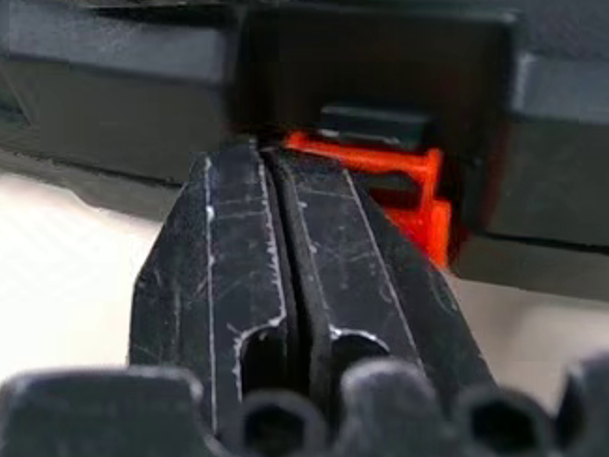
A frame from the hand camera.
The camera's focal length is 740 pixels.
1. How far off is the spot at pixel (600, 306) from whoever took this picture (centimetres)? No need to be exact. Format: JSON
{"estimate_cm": 15}
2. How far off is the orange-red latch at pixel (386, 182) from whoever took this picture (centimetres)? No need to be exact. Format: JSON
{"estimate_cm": 12}
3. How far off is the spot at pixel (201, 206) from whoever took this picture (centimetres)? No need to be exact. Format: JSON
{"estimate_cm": 8}
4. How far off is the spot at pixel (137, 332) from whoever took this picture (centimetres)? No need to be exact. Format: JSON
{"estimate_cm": 7}
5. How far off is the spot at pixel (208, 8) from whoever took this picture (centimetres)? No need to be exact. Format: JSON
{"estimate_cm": 11}
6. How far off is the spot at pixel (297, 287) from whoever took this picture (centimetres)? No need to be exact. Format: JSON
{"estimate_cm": 7}
